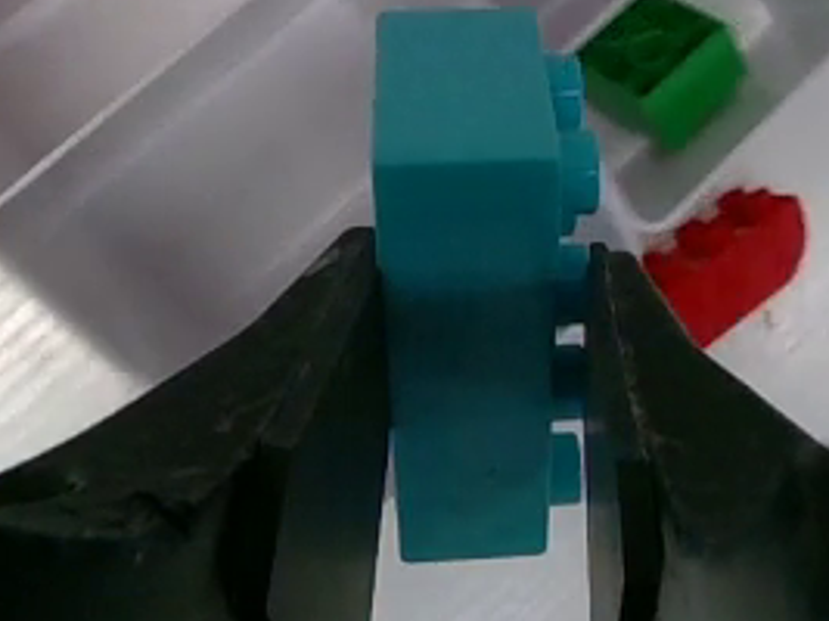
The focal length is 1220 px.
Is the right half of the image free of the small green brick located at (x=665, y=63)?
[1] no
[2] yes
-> 1
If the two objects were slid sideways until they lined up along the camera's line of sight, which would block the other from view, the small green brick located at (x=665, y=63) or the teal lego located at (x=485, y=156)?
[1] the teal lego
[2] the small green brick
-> 1
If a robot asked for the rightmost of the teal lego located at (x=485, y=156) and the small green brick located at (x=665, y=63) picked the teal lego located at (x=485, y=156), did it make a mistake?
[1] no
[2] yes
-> 2
